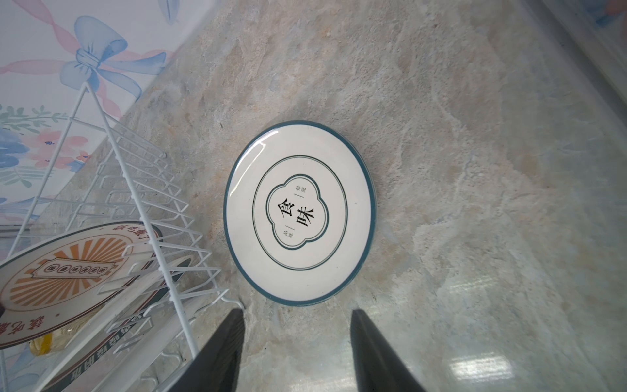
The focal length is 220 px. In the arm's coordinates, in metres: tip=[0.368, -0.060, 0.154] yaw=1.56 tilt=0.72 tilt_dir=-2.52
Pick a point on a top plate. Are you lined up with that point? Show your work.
Top plate: pixel (301, 203)
Where the gripper would land if it went straight down: (352, 268)
Offset right in the image ≈ -0.058 m
Offset up in the image ≈ 0.056 m
Image right, in the arm's axes = (cos(yaw), sin(yaw)) = (cos(1.56), sin(1.56)) = (0.011, 1.000)
Image up, in the arm's axes = (-sin(yaw), cos(yaw)) = (-1.000, 0.011)
Move = offset right × image right + offset up × image up = -0.058 × (0.011, 1.000) + 0.056 × (-1.000, 0.011) = (-0.057, -0.057) m
New position = tip + move = (0.368, -0.060) + (-0.057, -0.057) = (0.311, -0.117) m
Length of the move = √((-0.057)² + (-0.057)²) = 0.081 m
Lined up (within 0.02 m)? 0.081 ≥ 0.02, so no
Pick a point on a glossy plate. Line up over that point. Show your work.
Glossy plate: pixel (53, 276)
Where the gripper would land if it went straight down: (352, 268)
Offset right in the image ≈ -0.258 m
Offset up in the image ≈ -0.010 m
Image right, in the arm's axes = (cos(yaw), sin(yaw)) = (cos(1.56), sin(1.56)) = (0.011, 1.000)
Image up, in the arm's axes = (-sin(yaw), cos(yaw)) = (-1.000, 0.011)
Move = offset right × image right + offset up × image up = -0.258 × (0.011, 1.000) + (-0.010) × (-1.000, 0.011) = (0.007, -0.258) m
New position = tip + move = (0.368, -0.060) + (0.007, -0.258) = (0.375, -0.318) m
Length of the move = √(0.007² + (-0.258)²) = 0.258 m
Lined up to begin with (within 0.02 m)? 0.258 ≥ 0.02, so no
